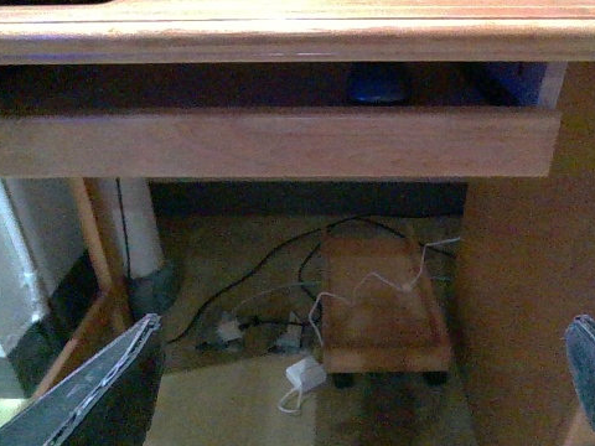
**how far is the mouse at column 379, row 82 off the gripper centerline, left or right? Answer in cm. Positive means right.**
+3.4

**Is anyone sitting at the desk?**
No, nobody is sitting there.

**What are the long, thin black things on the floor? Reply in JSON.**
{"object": "cables"}

**Distance from the jaw tips to the mouse at column 379, row 82 along the approach axis? Answer in cm.**
28.9

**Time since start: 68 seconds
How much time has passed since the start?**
68 seconds have passed since the start.

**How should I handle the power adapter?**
Gently, without yanking its cord

